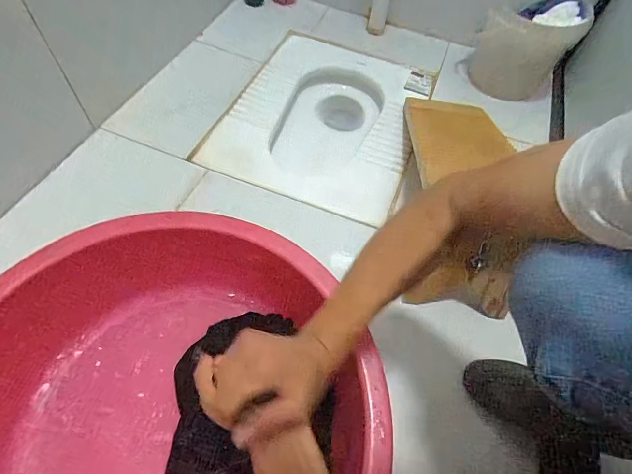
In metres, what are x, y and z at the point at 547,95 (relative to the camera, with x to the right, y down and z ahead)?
(0.665, -0.408, 1.049)

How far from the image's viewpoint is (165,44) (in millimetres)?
1402

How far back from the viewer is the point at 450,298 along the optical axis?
0.659m

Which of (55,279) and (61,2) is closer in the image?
(55,279)

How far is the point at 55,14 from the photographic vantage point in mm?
1275

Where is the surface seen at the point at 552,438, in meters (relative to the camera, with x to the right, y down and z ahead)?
(0.331, 0.281, 0.517)

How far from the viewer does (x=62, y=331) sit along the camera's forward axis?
54.9 centimetres

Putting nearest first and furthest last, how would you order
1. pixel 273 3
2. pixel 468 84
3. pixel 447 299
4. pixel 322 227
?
1. pixel 447 299
2. pixel 322 227
3. pixel 468 84
4. pixel 273 3

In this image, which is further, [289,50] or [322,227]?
[289,50]

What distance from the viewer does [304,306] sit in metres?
0.534

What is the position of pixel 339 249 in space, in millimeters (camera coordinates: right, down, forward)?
(58, 30, 882)

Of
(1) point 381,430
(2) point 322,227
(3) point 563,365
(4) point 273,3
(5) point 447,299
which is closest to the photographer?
(3) point 563,365

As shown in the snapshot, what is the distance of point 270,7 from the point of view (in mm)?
1352

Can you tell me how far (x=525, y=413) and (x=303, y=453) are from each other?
41.1 cm

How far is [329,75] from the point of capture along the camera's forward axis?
105.2 centimetres

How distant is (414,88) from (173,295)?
862 mm

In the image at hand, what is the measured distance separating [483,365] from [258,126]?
0.726 meters

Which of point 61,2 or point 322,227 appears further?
point 61,2

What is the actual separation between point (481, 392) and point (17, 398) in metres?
0.670

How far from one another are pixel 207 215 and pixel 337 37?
801mm

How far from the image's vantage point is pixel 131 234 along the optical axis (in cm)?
52.9

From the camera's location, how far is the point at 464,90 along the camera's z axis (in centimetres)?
105.9

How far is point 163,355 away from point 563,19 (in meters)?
1.186
